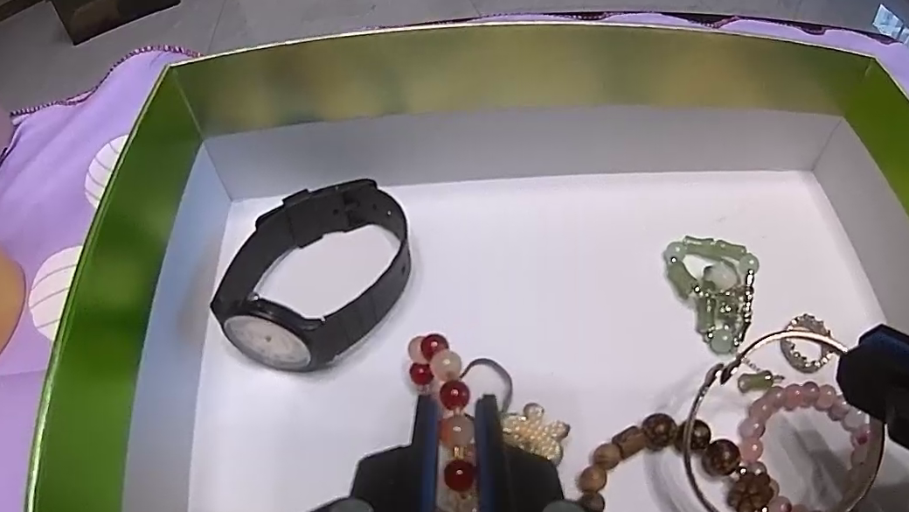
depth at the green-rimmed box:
20 centimeters.
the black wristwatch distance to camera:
15 centimeters.
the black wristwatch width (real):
7 centimeters.
